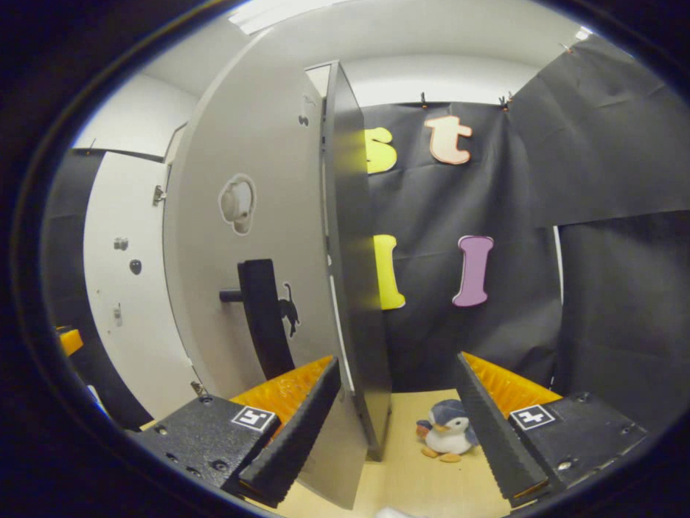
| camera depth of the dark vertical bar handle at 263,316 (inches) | 5.1 |
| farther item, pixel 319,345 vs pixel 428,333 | pixel 428,333 |
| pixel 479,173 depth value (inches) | 29.0 |
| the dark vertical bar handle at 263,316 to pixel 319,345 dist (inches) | 6.6 |
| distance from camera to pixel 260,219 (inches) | 7.8 |
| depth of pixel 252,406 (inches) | 3.3 |
